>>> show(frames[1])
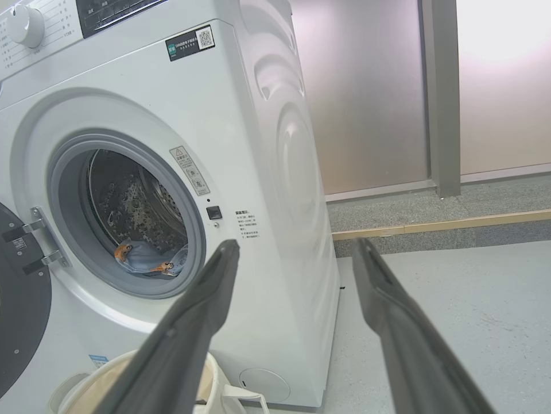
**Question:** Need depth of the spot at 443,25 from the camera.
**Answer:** ~960 mm.

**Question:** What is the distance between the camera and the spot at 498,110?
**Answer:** ~1074 mm.

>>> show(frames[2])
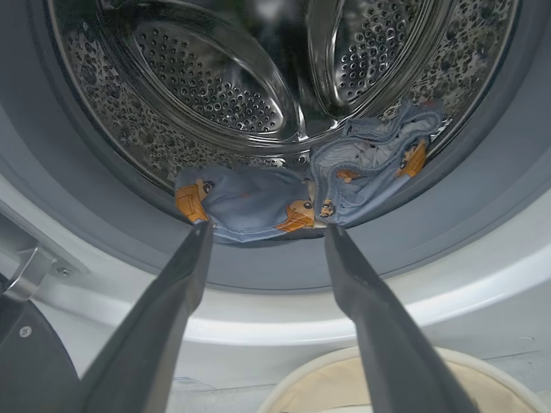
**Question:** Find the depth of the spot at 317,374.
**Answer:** ~328 mm.

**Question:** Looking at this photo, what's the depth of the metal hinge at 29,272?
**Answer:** ~196 mm.

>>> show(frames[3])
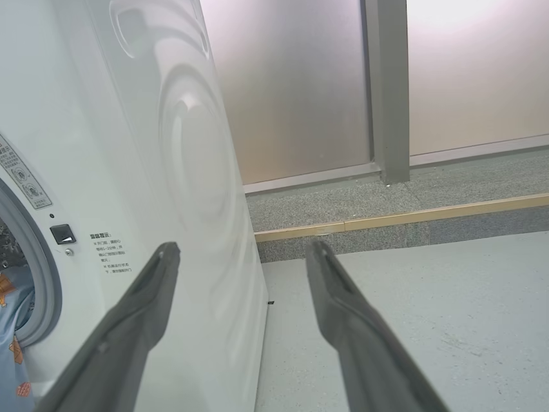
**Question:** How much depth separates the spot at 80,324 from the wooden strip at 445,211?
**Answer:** ~605 mm.

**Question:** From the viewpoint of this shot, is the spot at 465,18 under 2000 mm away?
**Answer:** Yes.

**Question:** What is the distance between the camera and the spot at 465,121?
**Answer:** ~1181 mm.

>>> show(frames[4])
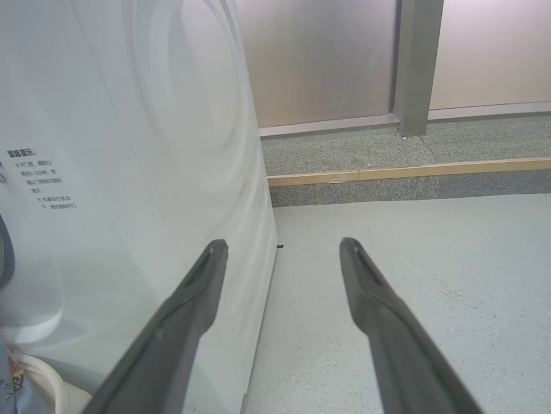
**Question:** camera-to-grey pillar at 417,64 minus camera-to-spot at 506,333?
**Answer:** ~382 mm.

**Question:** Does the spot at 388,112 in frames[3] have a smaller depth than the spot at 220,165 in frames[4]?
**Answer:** No.

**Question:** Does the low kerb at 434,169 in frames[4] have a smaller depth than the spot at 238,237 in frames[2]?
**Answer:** No.

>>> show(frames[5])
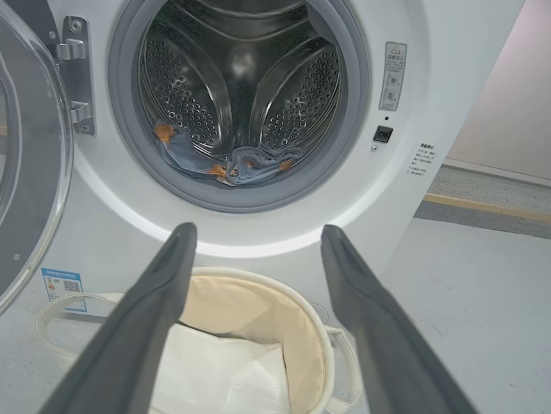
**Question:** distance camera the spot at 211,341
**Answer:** ~566 mm.

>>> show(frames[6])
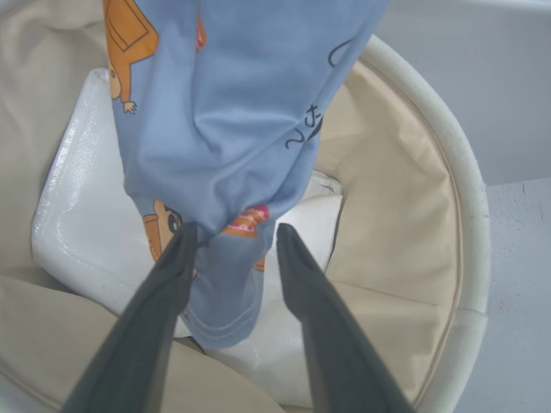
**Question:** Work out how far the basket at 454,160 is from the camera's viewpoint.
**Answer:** ~162 mm.

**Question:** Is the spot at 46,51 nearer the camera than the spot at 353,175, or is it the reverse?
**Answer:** The spot at 46,51.

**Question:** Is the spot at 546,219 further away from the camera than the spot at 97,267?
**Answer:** Yes.

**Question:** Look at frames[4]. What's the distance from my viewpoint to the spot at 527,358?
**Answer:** ~452 mm.

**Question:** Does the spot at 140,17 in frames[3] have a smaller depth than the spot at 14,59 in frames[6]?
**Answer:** No.

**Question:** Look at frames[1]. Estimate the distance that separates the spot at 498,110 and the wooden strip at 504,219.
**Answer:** ~475 mm.

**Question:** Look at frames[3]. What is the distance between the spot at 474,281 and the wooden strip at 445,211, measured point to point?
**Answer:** ~224 mm.

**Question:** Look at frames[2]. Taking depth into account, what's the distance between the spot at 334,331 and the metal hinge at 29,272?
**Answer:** ~282 mm.

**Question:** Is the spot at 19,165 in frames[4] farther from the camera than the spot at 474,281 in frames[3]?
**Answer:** No.

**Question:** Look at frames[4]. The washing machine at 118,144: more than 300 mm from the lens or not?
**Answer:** No.

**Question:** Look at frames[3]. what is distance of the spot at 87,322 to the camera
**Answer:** ~372 mm.

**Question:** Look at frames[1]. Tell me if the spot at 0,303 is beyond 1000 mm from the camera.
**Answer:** No.

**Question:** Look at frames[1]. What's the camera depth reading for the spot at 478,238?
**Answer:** ~976 mm.

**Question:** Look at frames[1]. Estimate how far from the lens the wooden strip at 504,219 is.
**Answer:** ~933 mm.

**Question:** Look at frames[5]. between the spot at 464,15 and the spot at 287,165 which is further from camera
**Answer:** The spot at 287,165.

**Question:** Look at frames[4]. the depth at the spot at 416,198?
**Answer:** ~891 mm.

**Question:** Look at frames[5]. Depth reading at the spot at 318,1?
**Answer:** ~338 mm.

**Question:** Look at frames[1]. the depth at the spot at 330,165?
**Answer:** ~1352 mm.

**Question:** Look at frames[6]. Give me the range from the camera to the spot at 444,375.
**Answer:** ~153 mm.

